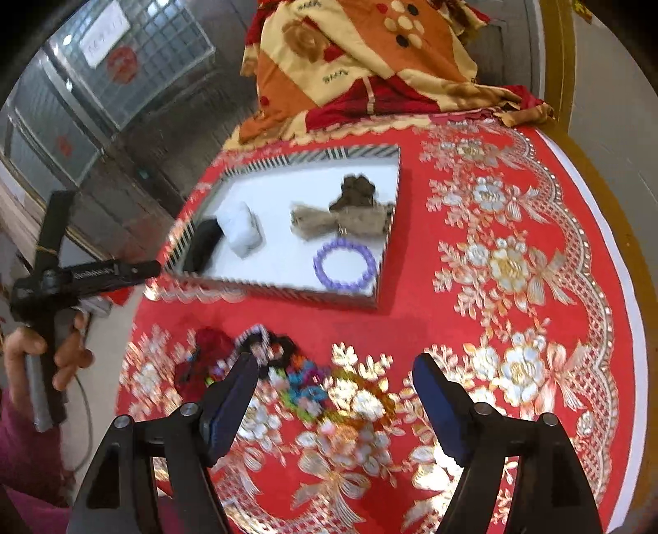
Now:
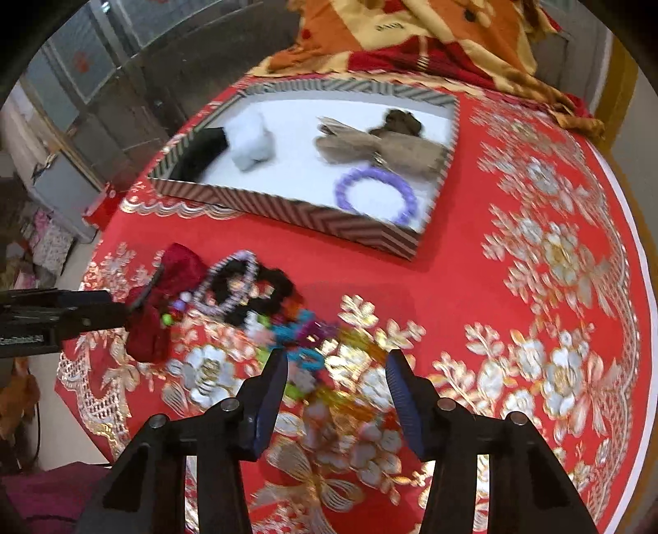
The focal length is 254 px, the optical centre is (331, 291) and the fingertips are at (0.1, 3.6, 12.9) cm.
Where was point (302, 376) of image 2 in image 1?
[312, 405]
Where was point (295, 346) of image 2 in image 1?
[304, 386]
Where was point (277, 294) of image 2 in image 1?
[286, 352]
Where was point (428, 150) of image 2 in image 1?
[376, 216]
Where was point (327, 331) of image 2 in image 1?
[324, 372]
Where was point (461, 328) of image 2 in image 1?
[421, 352]
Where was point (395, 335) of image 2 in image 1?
[372, 366]
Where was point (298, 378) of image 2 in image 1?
[310, 407]
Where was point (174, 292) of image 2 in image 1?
[212, 363]
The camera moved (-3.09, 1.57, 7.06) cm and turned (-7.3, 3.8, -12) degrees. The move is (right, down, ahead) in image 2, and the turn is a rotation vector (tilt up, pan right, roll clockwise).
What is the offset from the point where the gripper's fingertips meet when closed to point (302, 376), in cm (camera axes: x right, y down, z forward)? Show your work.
In image 1: (312, 405)
Lens distortion: too large to triangulate
Depth by eye ≈ 14.1 cm
Right of the camera ≈ -1.7 cm
Down from the camera ≈ 4.9 cm
From the fingertips = (right, down, depth) − fingertips = (-1.7, 4.9, 14.1) − (0.1, 3.6, 12.9) = (-1.8, 1.3, 1.2) cm
Between the fingers? maybe
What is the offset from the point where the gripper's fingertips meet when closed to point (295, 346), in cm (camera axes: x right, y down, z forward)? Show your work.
In image 1: (304, 386)
Lens distortion: too large to triangulate
Depth by eye ≈ 15.4 cm
Right of the camera = (x − centre x) × depth ÷ focal length = (295 − 331) × 15.4 ÷ 254 = -2.2 cm
Down from the camera = (y − centre y) × depth ÷ focal length = (346 − 291) × 15.4 ÷ 254 = 3.3 cm
From the fingertips = (right, down, depth) − fingertips = (-2.2, 3.3, 15.4) − (0.1, 3.6, 12.9) = (-2.3, -0.3, 2.5) cm
Between the fingers? no
